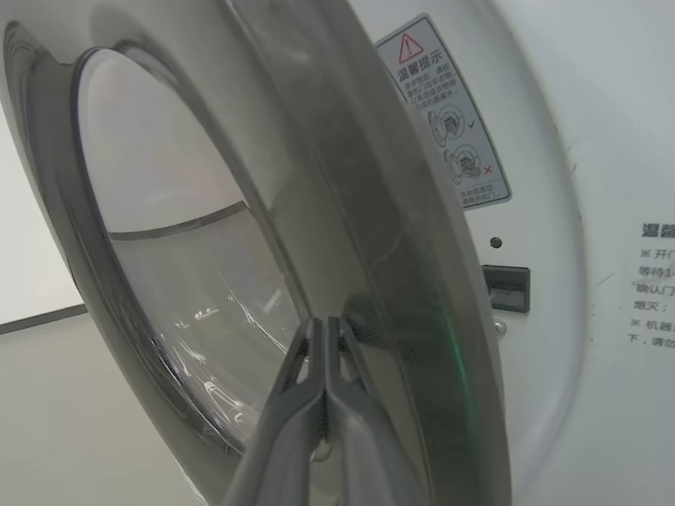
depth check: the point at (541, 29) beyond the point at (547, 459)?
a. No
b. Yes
a.
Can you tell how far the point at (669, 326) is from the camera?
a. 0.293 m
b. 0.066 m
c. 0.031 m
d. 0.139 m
d.
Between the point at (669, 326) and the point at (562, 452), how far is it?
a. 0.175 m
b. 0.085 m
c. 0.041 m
b.
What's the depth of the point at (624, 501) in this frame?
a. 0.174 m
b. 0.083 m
a.
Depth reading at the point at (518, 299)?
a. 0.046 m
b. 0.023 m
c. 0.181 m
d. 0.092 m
c.
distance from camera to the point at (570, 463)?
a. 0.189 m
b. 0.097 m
a.
